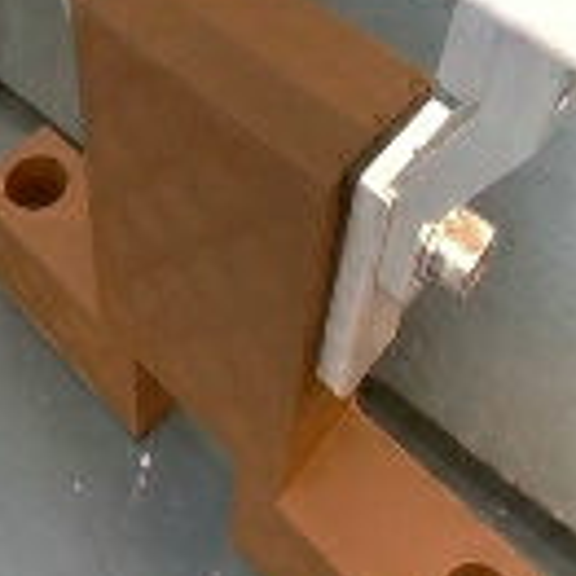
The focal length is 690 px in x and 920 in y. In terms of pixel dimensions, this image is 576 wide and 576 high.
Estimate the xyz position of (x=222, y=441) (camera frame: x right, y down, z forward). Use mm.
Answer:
(-17, 30, 174)

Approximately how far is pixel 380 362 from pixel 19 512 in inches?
4.30

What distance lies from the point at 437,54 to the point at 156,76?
0.107m

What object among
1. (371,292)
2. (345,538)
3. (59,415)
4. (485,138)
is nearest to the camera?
(485,138)

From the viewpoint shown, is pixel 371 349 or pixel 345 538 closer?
pixel 371 349

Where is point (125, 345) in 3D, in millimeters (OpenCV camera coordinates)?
(-45, 12, 187)

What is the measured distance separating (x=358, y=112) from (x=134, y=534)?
4.17 inches

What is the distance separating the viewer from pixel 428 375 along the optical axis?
0.204m

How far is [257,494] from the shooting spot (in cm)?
17.4

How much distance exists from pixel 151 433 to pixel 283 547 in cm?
4.9

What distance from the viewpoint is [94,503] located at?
0.184 m

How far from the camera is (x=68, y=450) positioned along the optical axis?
0.192m

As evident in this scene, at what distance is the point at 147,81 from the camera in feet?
0.438

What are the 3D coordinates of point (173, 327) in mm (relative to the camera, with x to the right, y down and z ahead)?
(-28, 7, 166)

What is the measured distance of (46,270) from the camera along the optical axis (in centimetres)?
20.4

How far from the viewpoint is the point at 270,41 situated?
0.135m

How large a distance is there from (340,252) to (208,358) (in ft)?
0.152

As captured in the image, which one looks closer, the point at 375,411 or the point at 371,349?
the point at 371,349

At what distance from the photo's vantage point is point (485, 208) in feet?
0.669

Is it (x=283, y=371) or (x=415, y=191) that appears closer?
(x=415, y=191)

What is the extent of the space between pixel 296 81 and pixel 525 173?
0.096 m

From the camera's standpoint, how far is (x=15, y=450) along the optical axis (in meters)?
0.190

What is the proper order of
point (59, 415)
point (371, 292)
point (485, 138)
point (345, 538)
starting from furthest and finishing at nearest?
1. point (59, 415)
2. point (345, 538)
3. point (371, 292)
4. point (485, 138)
